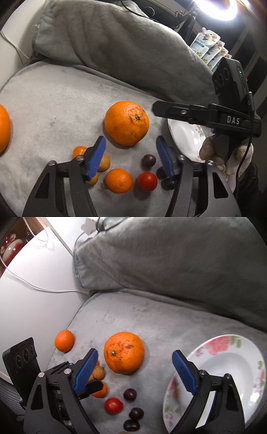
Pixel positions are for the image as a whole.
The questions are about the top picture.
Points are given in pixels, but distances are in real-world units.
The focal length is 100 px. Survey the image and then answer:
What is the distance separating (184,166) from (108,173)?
9.1 cm

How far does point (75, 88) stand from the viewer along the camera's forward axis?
0.628 ft

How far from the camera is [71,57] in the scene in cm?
20.9

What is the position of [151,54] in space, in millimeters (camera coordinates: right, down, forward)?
(49, -136, 220)

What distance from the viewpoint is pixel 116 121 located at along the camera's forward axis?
5.48 inches

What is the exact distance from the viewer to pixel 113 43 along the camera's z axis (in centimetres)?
19.8

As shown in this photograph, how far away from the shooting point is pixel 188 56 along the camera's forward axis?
0.221 m

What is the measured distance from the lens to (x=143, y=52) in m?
0.214

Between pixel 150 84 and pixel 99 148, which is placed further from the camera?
pixel 150 84

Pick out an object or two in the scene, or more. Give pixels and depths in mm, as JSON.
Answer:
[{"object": "big orange", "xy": [126, 123], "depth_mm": 138}, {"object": "grey blanket", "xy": [50, 108], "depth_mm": 137}, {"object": "grey pillow", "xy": [116, 47], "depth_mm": 204}, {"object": "red tomato", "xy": [147, 181], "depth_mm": 118}, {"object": "white flowered plate", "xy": [187, 138], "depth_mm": 253}, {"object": "mandarin", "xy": [119, 180], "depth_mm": 99}]

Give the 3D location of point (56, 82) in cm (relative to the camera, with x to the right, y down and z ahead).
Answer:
(-16.4, -6.2, 17.3)

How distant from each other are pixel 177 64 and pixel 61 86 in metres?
0.288

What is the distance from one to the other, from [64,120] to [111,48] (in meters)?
0.186

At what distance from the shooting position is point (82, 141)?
0.448 feet

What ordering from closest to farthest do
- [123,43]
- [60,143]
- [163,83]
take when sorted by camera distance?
1. [60,143]
2. [123,43]
3. [163,83]

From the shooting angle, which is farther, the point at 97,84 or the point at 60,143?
the point at 97,84

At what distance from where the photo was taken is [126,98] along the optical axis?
0.814 feet

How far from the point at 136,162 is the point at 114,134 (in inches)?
2.47
